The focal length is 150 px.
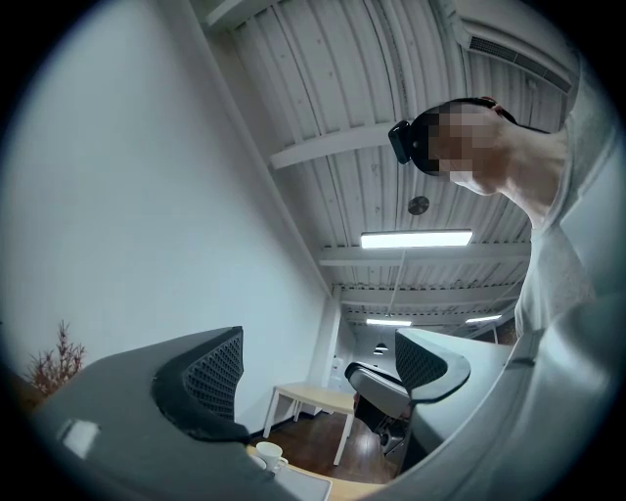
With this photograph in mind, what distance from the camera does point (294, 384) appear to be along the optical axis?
5.533ft

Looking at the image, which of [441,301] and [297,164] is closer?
[297,164]

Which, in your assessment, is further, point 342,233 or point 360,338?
point 360,338

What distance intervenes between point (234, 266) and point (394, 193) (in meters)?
1.85

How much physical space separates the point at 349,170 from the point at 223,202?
131.0 centimetres

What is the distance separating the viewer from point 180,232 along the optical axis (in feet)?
2.54

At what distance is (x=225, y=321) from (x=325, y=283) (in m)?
1.97

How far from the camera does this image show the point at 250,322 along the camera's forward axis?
125.2 cm

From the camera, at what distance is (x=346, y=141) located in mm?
1078

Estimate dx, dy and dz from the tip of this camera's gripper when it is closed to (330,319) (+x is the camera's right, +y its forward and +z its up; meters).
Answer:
(0.324, 2.690, -1.340)

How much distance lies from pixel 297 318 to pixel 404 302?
88.48 inches

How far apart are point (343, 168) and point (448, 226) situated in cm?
156.7

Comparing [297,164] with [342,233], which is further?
[342,233]

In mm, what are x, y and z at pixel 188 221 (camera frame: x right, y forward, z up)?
(-855, 823, 196)

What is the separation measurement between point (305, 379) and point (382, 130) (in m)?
3.42

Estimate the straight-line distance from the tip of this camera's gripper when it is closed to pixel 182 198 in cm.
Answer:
119.0

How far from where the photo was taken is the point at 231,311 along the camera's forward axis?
1.08 metres

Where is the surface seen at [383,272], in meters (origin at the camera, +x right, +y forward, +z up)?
(1.343, 2.650, -0.425)

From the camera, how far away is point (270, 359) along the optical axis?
139.8cm

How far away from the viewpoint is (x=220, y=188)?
104.6cm

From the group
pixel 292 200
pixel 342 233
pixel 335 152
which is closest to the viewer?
pixel 335 152

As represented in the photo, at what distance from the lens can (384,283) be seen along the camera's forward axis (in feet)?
9.58

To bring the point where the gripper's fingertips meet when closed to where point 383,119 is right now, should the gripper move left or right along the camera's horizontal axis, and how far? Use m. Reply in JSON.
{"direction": "right", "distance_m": 0.636}

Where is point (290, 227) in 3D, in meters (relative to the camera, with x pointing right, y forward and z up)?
(-0.294, 1.891, 0.298)

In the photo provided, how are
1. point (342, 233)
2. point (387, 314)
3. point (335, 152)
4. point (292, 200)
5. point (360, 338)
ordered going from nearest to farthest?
point (335, 152) < point (292, 200) < point (342, 233) < point (387, 314) < point (360, 338)

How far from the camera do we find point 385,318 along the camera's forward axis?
11.798ft

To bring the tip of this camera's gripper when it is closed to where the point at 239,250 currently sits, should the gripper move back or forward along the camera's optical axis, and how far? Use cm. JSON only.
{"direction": "forward", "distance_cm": 110.3}
